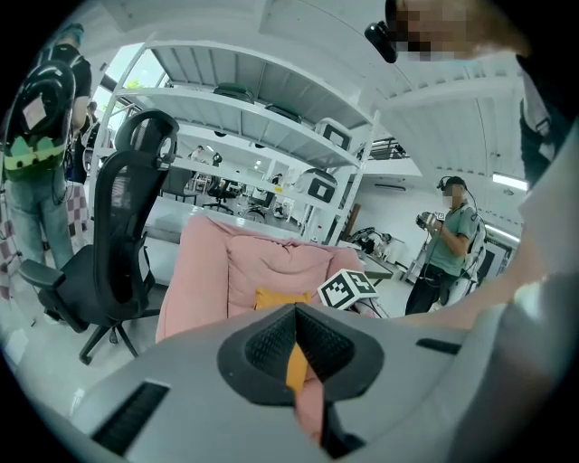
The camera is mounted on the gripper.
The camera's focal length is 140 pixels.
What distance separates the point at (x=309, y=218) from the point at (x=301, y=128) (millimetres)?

932 mm.

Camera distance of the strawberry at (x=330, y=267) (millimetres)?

No strawberry in view, so I can't say.

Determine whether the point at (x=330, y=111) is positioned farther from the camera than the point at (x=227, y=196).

No.

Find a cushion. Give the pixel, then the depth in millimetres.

(x=270, y=297), 355 mm

